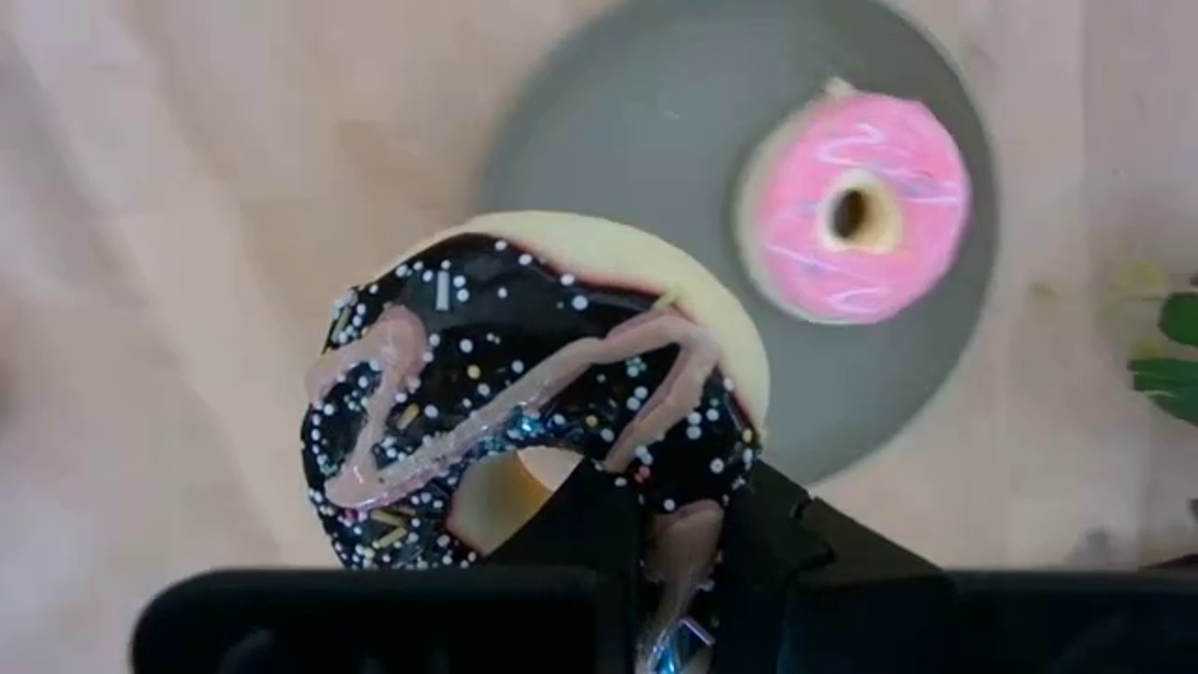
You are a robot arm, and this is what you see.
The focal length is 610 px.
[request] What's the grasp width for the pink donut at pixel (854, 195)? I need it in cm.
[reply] It's about 9.2 cm across.
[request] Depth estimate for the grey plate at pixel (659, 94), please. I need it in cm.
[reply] Around 22.7 cm.
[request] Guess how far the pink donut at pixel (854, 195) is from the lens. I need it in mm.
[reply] That's 221 mm.
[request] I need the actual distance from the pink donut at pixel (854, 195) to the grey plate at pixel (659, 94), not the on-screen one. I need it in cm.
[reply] They're about 8.1 cm apart.
